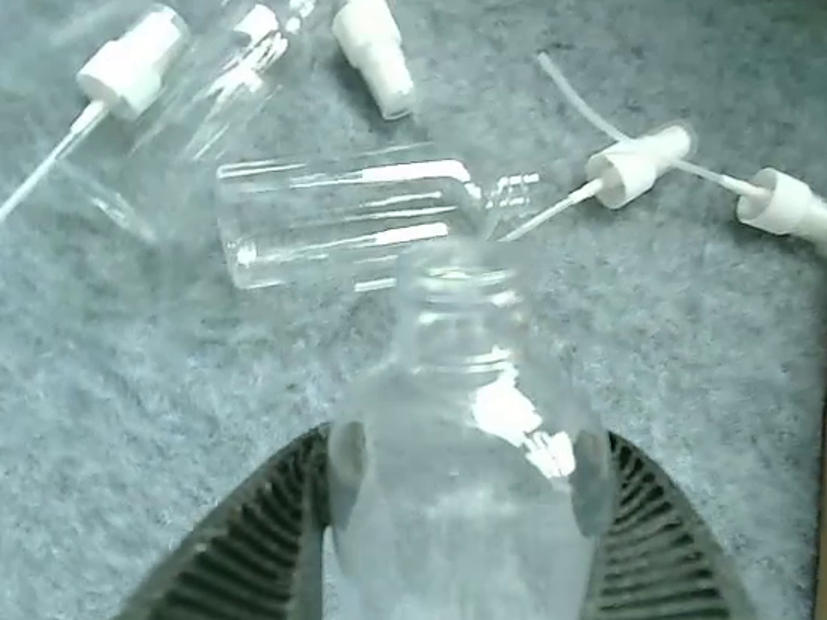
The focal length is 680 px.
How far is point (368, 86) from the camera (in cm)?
27.1
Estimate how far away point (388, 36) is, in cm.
26.3
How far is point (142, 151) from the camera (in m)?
0.257
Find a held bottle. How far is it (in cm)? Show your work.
Location: (467, 554)
Edge pixels: (329, 457), (610, 457)
Apparent span = 610 − 329 = 281 px
Physical span ≈ 4.6 cm
Depth = focal length × physical span ÷ apparent span = 680 × 4.6 ÷ 281 = 11.1 cm
